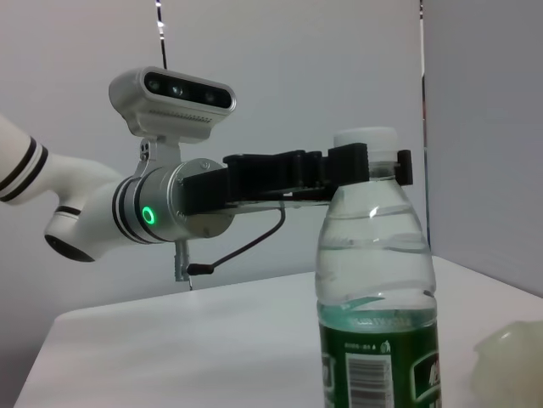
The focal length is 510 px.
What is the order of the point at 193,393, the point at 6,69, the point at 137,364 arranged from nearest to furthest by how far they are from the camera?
the point at 193,393 < the point at 137,364 < the point at 6,69

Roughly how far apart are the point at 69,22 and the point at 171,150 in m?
0.442

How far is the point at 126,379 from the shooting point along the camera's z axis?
520 millimetres

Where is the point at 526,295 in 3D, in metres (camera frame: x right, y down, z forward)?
(0.315, 0.114, 0.657)

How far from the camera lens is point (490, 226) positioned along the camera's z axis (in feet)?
2.372

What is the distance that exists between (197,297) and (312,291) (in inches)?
6.71

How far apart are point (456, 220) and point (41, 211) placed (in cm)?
61.5

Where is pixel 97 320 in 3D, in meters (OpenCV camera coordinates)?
(-0.242, 0.155, 0.698)

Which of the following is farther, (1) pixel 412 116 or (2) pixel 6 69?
(1) pixel 412 116

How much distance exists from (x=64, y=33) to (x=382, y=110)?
48.2 cm

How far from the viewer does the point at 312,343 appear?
0.565 m

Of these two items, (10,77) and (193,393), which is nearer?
(193,393)

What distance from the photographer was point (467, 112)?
74.1cm

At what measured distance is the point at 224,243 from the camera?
31.99 inches

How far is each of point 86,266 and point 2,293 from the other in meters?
0.117

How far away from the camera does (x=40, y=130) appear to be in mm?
719

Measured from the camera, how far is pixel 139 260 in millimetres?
779

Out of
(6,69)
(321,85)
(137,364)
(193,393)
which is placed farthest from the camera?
(321,85)

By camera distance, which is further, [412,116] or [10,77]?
[412,116]

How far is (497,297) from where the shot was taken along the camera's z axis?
66.2 centimetres

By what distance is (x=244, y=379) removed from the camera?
1.631ft

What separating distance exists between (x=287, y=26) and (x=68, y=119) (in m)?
0.344

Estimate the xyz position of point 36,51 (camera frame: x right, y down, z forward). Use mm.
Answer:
(-326, -208, 702)
